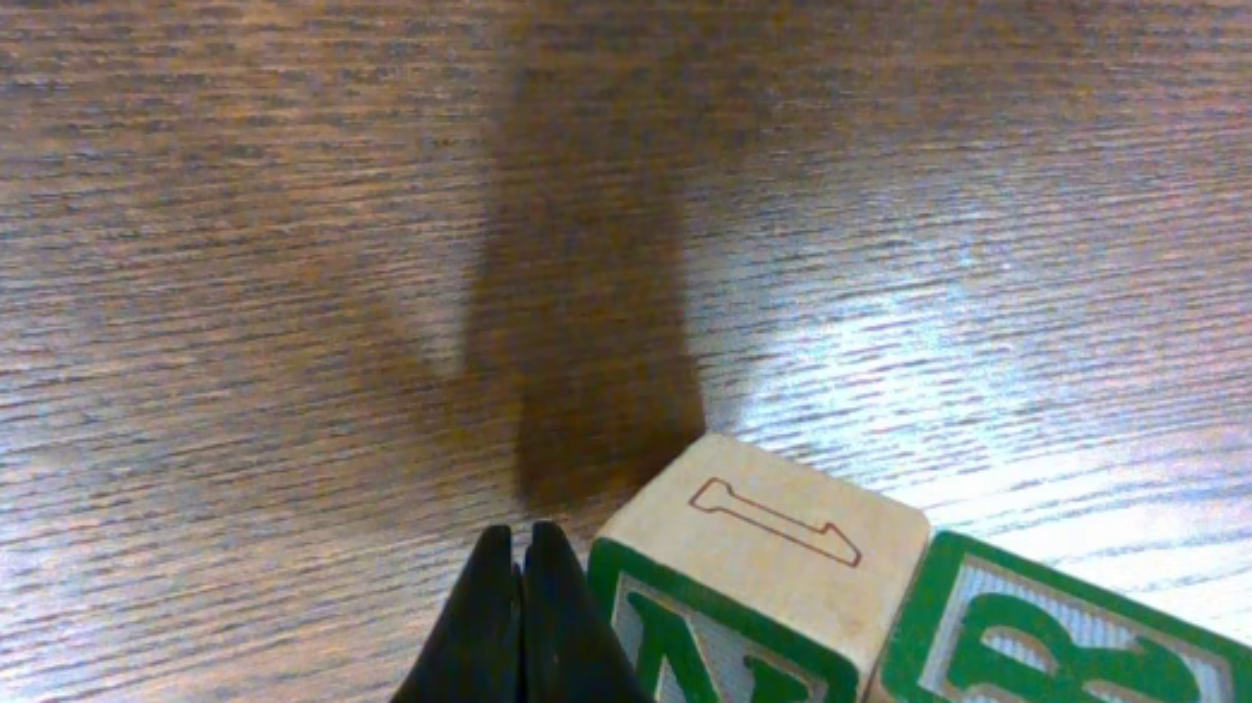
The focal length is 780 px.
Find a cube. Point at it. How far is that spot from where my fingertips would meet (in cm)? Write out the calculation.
Where the fingertips would meet: at (525, 565), depth ≈ 9.5 cm
Cube: at (756, 555), depth ≈ 8.4 cm
Ahead = object depth - fingertip depth = 8.4 - 9.5 = -1.1 cm
Right of the fingertips ≈ 2.5 cm
Down from the fingertips ≈ -0.5 cm
Straight-line distance = √(ahead² + right² + down²) = √((-1.1)² + 2.5² + (-0.5)²) = 2.8 cm
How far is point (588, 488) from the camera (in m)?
0.107
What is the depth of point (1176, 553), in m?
0.151
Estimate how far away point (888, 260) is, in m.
0.108
